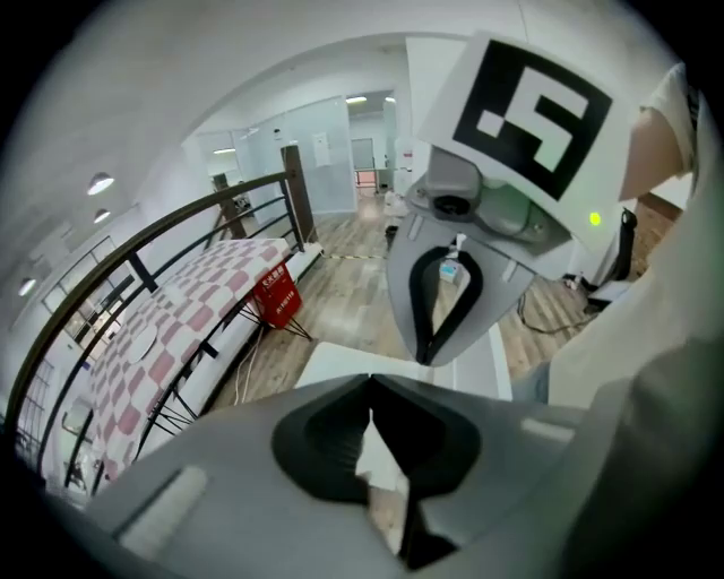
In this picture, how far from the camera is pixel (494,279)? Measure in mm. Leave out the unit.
103
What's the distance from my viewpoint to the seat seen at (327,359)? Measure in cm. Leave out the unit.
59.2
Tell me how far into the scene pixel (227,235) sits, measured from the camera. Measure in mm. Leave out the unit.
2168
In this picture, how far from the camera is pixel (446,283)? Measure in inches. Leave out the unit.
60.0
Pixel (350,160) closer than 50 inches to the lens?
No.
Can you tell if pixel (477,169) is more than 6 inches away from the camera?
No.
